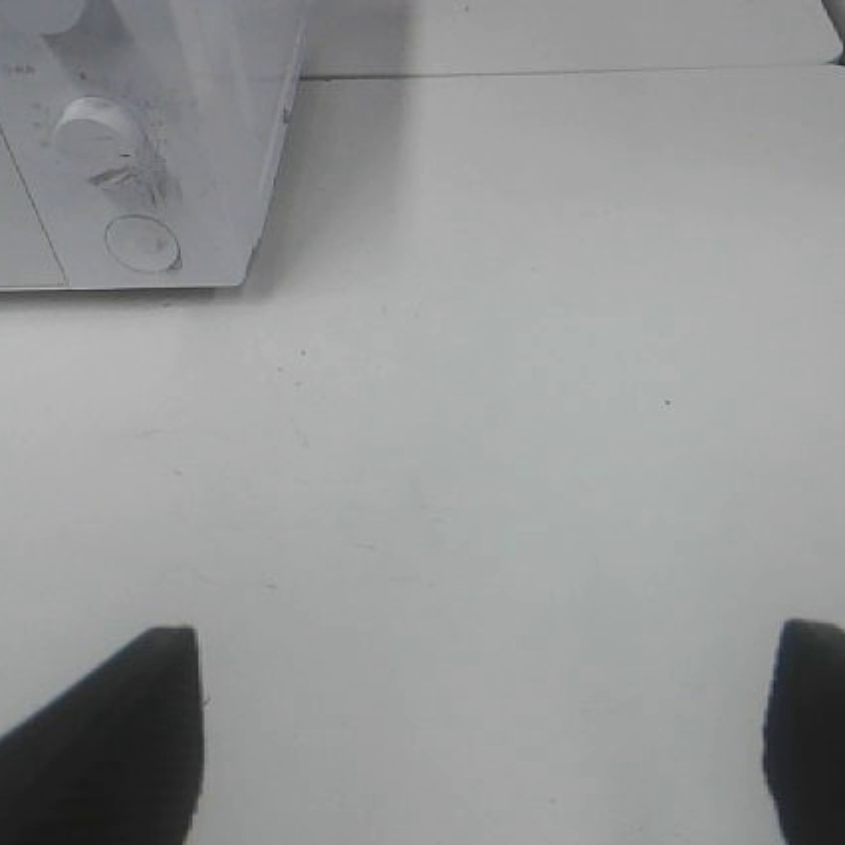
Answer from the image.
- How far is the round button near [141, 242] from the end effector fingertips? Use centimeters.
- 44.1 cm
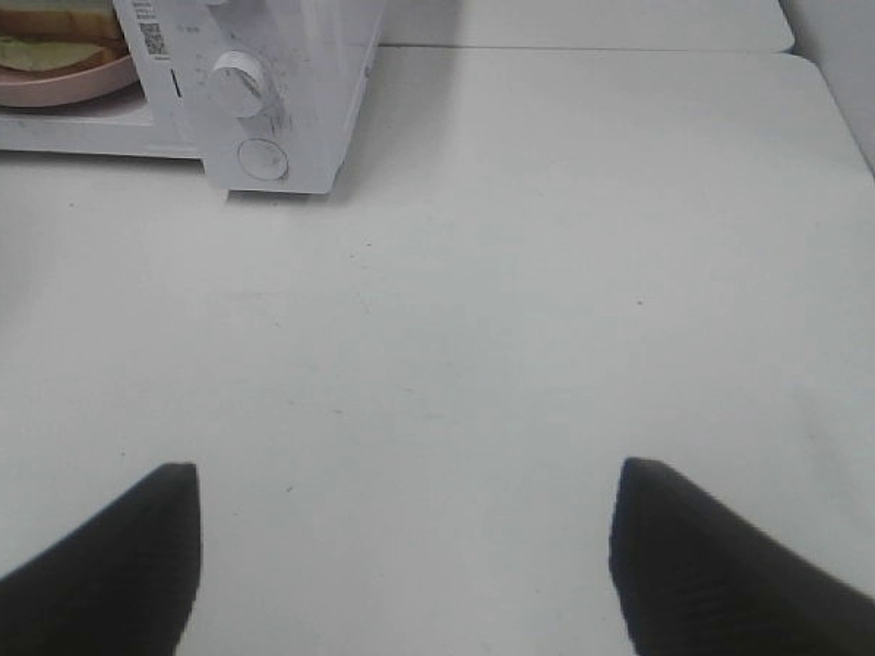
- How far is the round button near [262, 160] from the end effector fingertips? Use centimeters.
- 43.8 cm
